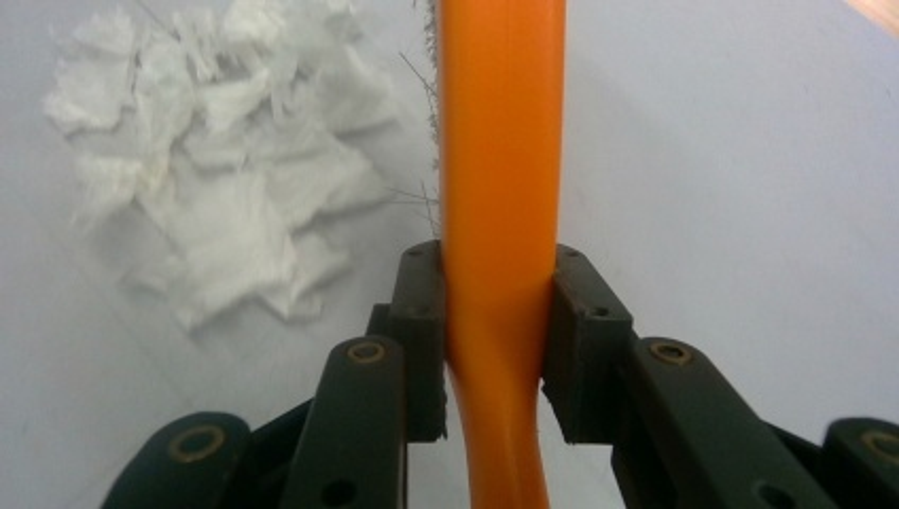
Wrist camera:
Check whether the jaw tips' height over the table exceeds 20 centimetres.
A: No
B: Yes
A: No
